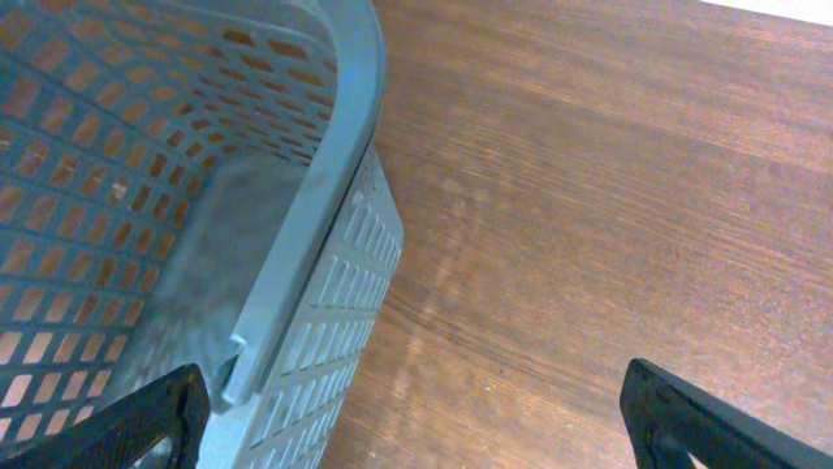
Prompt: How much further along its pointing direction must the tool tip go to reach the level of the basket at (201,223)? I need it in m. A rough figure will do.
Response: Approx. 0.33 m.

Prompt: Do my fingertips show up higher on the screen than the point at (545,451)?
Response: Yes.

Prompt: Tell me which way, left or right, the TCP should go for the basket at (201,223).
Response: The basket at (201,223)? left.

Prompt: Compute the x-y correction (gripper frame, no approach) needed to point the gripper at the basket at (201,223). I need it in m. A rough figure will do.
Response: Move 0.23 m to the left and 0.11 m down.

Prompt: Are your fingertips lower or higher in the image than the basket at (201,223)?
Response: The fingertips are lower in the image.

